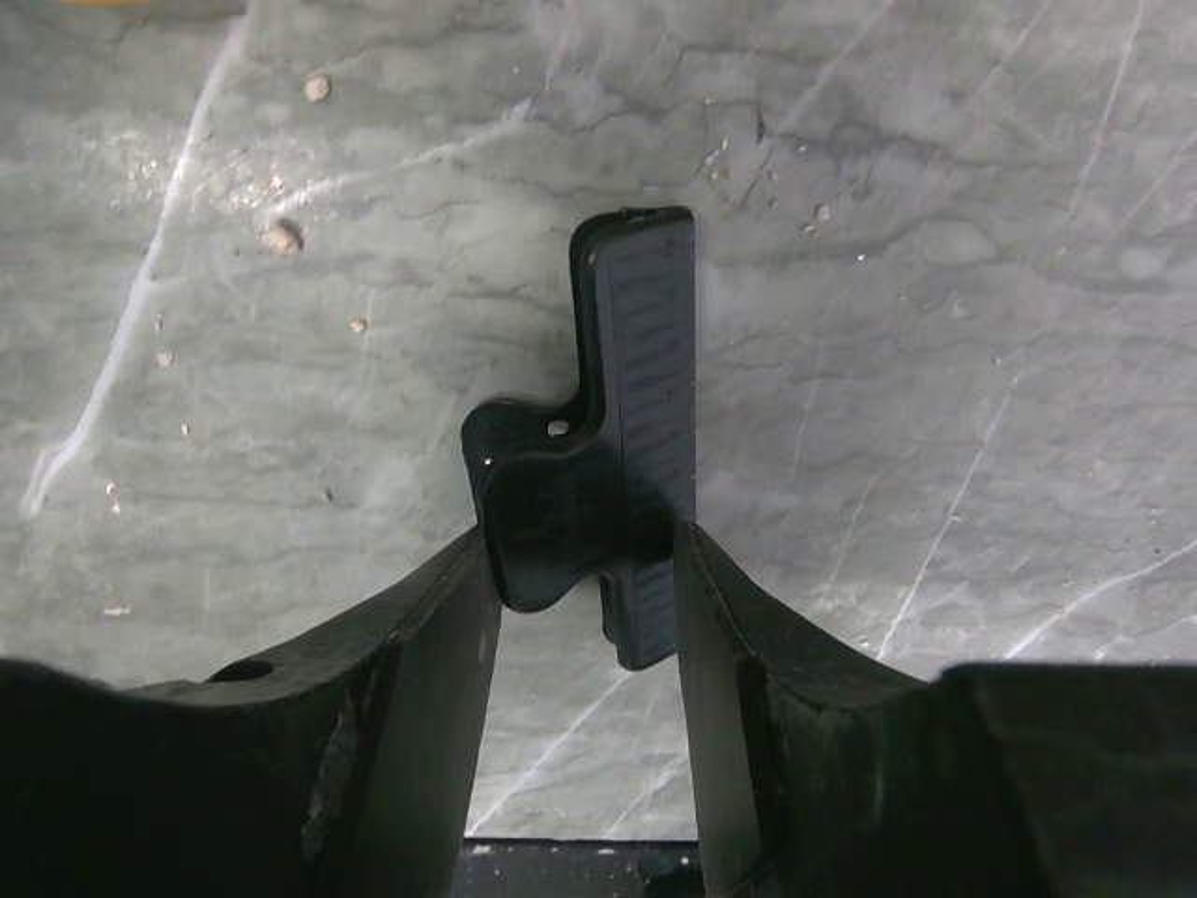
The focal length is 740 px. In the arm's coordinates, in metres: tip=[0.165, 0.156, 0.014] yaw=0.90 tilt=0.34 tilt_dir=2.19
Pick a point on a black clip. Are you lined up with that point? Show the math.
Black clip: at (584, 485)
Going straight down, the gripper lands at: (586, 536)
Gap right in the picture ≈ 0.001 m
Gap up in the picture ≈ 0.017 m
Picture right, in the arm's axes = (cos(yaw), sin(yaw)) = (cos(0.90), sin(0.90)) = (0.622, 0.783)
Picture up, in the arm's axes = (-sin(yaw), cos(yaw)) = (-0.783, 0.622)
Move = gap right * picture right + gap up * picture up = 0.001 * (0.622, 0.783) + 0.017 * (-0.783, 0.622) = (-0.013, 0.011) m
New position = tip + move = (0.165, 0.156) + (-0.013, 0.011) = (0.152, 0.167) m
Length of the move = sqrt((-0.013)^2 + 0.011^2) = 0.017 m
Lined up (within 0.02 m)? 0.017 < 0.02, so yes
